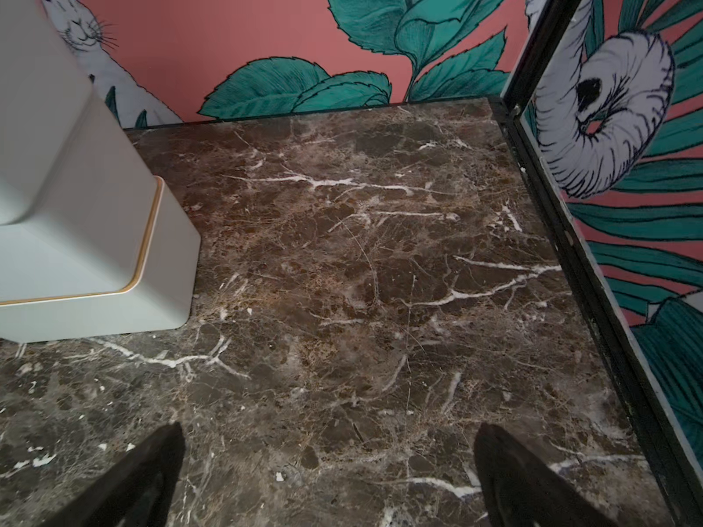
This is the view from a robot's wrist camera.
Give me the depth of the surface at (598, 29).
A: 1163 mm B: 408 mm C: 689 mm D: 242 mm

B

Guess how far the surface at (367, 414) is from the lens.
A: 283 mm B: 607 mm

A

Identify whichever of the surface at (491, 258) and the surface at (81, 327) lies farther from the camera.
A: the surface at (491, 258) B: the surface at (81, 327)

A

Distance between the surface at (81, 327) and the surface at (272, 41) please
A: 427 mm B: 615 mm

A

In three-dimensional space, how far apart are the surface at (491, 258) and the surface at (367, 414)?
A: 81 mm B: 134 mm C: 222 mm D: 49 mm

C

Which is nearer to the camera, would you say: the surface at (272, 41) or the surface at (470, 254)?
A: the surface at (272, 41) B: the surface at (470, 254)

B

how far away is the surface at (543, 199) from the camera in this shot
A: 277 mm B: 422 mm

B

